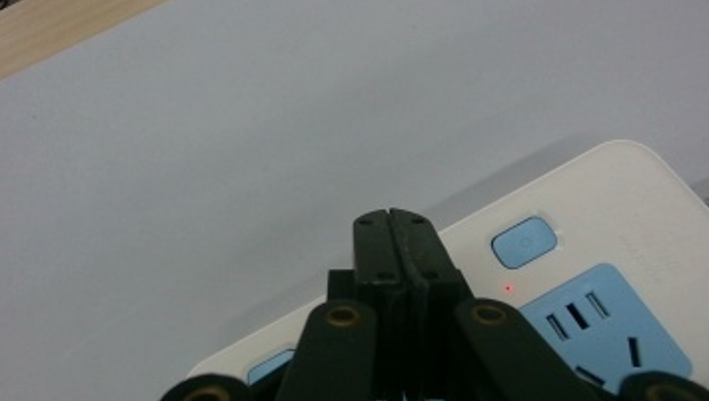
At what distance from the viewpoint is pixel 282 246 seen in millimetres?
176

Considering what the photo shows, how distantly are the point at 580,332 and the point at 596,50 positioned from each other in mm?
129

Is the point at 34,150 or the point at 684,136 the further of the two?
the point at 34,150

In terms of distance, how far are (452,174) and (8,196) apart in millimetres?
214

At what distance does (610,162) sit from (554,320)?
0.174 feet

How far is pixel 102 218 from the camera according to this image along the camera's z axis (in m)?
0.20

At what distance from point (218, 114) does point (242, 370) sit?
12.6cm

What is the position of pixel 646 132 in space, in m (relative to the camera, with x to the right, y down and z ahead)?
(0.113, -0.026, 0.169)

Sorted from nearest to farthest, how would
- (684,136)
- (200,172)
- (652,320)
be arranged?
(652,320)
(684,136)
(200,172)

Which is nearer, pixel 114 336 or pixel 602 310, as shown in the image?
pixel 602 310

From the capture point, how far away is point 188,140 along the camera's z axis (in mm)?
206

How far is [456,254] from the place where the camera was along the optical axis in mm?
132

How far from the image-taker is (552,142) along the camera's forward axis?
0.570 feet

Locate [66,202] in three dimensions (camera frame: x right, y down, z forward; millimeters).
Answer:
(-137, 1, 205)

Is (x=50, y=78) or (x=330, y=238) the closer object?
(x=330, y=238)

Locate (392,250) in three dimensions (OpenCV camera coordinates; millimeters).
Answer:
(8, 11, 92)

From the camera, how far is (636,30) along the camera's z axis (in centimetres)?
18.7

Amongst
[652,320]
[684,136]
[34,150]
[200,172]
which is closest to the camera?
[652,320]

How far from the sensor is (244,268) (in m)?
0.17

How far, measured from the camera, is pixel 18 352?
0.584 ft

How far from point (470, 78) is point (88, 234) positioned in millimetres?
185

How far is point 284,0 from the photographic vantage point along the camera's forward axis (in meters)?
0.23

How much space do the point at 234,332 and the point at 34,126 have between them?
0.540ft
